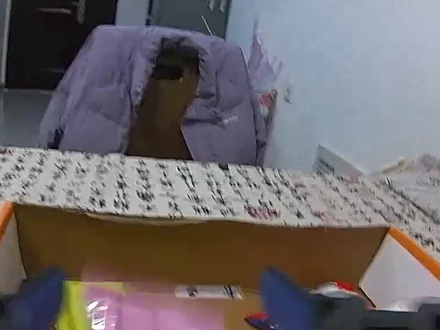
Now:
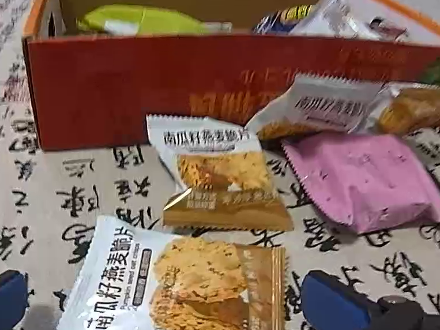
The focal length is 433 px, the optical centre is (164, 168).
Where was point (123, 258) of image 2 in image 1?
out of view
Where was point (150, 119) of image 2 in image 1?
out of view
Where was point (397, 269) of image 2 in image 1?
out of view
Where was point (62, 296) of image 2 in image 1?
out of view
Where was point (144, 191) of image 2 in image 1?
out of view
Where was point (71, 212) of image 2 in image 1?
out of view
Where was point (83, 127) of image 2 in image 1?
out of view
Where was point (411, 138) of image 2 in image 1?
out of view
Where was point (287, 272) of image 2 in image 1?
out of view
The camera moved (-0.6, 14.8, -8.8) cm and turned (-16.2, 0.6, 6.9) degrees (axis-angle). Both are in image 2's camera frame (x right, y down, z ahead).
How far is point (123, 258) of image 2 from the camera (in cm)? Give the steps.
Match in image 1: out of view, so can't triangulate
Depth by eye ≈ 16.8 cm
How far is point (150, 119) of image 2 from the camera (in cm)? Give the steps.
Match in image 1: out of view, so can't triangulate
Depth by eye ≈ 24.1 cm
